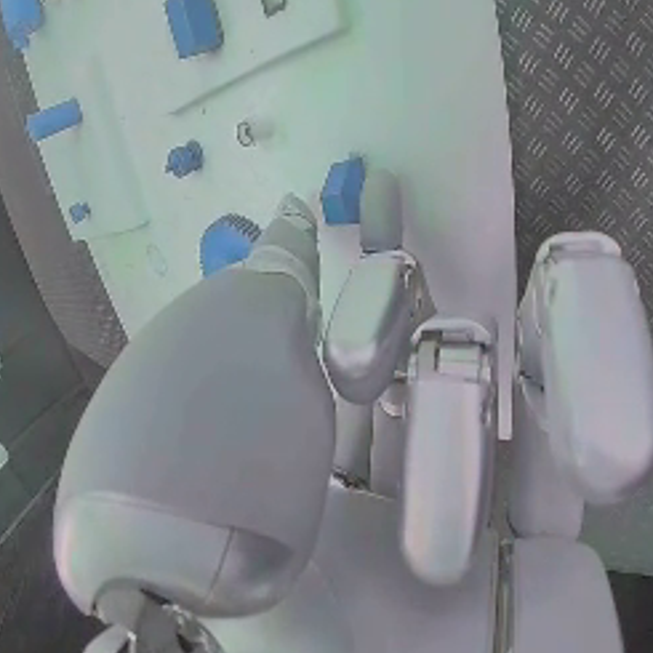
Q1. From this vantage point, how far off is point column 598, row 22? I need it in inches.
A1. 3.1

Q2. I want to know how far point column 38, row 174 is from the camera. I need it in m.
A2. 0.336

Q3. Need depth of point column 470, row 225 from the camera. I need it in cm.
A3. 13.2

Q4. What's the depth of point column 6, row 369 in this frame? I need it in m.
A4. 0.832

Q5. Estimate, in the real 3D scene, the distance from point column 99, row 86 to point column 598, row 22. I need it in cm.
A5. 26.6

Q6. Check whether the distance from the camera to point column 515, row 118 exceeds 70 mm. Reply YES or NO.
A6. YES.

